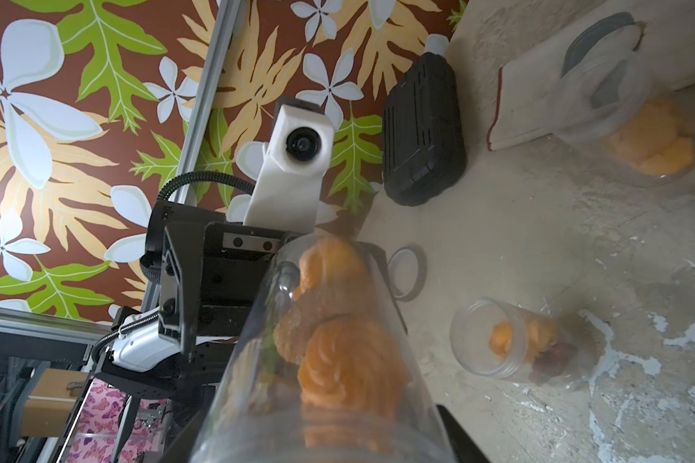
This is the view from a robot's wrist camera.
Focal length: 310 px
Q: What's the depth to the black case?
A: 0.492 metres.
Q: The black case, length end to end?
A: 0.249 metres.
